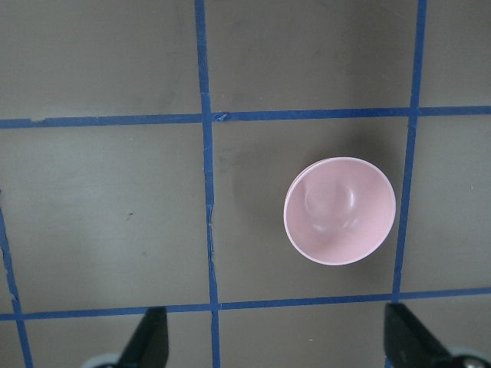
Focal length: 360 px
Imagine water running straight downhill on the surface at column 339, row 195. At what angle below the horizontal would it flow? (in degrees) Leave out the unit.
6
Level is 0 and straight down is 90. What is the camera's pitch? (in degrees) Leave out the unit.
75
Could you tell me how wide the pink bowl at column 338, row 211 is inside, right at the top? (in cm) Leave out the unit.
11.2
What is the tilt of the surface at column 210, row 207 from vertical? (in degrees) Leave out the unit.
90
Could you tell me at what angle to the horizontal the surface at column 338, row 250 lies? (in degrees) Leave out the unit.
71
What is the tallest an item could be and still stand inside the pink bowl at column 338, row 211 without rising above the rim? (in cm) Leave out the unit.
5.0
